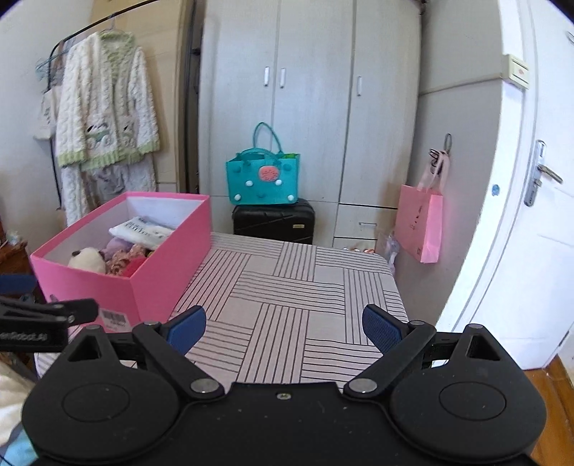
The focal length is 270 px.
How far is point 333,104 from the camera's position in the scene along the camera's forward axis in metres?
1.041

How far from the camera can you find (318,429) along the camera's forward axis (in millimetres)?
46

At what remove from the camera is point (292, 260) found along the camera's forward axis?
1.646 feet

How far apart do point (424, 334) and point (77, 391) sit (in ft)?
0.371

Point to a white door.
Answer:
(531, 215)

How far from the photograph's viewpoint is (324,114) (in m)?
1.063

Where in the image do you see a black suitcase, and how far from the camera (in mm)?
(274, 220), 1067 mm

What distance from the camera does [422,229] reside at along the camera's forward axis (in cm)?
87.1

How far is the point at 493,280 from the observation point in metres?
0.689

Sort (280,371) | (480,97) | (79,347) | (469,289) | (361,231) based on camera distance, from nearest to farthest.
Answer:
(79,347), (280,371), (480,97), (469,289), (361,231)

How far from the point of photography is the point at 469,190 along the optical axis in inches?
26.73

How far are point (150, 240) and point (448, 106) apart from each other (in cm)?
108.5

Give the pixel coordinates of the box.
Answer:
[158,265]

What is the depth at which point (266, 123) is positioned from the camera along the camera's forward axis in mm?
1086

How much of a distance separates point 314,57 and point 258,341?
1.143 m

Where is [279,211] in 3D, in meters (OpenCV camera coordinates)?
(-0.018, -0.148, 1.076)

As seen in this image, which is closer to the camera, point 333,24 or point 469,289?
point 469,289

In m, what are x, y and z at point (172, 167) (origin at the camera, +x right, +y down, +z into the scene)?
(-0.579, -0.424, 1.269)

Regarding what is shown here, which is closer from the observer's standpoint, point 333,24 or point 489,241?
point 489,241

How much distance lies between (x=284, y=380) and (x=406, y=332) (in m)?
0.211
